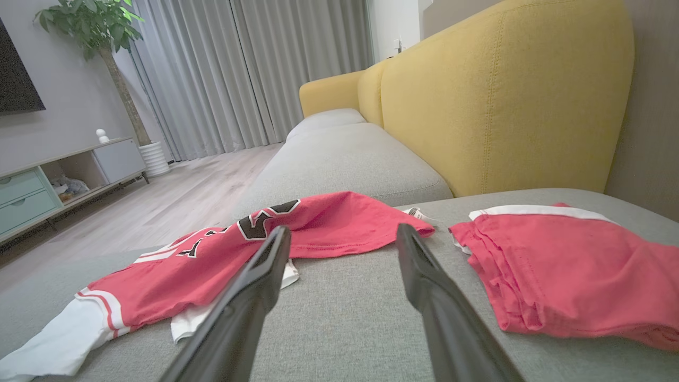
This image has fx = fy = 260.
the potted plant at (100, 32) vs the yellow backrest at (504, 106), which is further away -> the potted plant
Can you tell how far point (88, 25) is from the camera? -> 232.4 centimetres
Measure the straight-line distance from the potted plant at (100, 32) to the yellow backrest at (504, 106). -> 371.0 centimetres
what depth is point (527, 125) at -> 48.6 centimetres
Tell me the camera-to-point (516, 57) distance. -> 44.7 centimetres
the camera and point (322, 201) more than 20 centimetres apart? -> yep
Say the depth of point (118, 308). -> 28.9 centimetres
